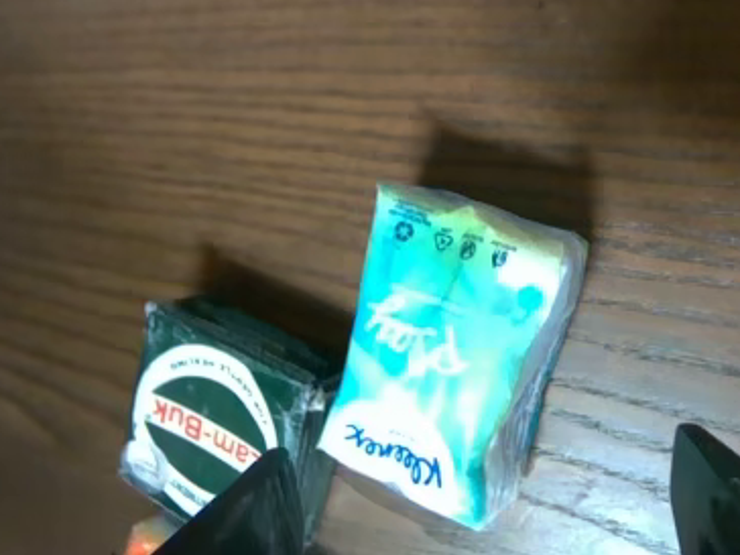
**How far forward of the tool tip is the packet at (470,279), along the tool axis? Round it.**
0.06 m

